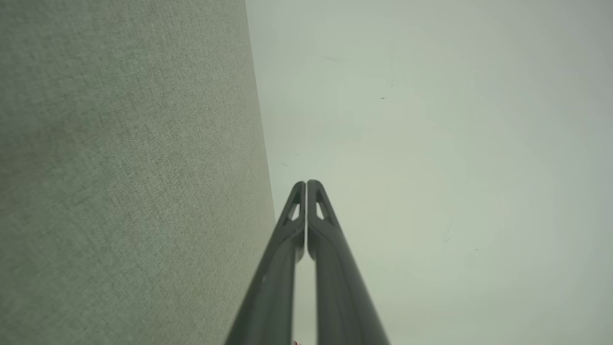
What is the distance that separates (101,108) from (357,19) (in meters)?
0.477

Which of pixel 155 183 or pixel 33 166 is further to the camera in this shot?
pixel 155 183

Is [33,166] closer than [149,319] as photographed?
Yes

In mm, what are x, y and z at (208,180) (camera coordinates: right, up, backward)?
(-112, -9, -278)

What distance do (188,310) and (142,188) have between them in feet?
0.445

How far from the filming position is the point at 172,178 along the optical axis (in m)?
0.210

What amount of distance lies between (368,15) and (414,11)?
8.3 centimetres

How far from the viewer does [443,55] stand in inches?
18.42

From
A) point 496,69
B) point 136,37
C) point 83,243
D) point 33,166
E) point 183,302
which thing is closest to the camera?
point 33,166

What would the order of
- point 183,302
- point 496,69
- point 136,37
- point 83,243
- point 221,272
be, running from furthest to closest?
point 496,69, point 221,272, point 183,302, point 136,37, point 83,243

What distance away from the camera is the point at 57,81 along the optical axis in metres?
0.120

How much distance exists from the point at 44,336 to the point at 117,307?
0.142 ft

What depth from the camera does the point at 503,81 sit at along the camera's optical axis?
47.4 cm

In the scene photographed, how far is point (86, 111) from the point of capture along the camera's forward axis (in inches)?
5.33

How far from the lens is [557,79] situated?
457 mm

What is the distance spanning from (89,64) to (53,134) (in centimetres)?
4.8

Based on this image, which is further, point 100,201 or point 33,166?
point 100,201

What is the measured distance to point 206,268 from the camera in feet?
0.880

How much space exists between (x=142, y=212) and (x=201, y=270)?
4.37 inches

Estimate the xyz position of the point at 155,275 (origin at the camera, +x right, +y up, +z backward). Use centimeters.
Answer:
(-12.1, -8.2, -18.6)

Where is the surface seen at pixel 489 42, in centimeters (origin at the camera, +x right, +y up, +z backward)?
(34.0, 24.2, -44.7)

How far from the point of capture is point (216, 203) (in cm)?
29.8

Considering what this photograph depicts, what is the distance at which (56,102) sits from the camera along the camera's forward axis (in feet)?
0.391
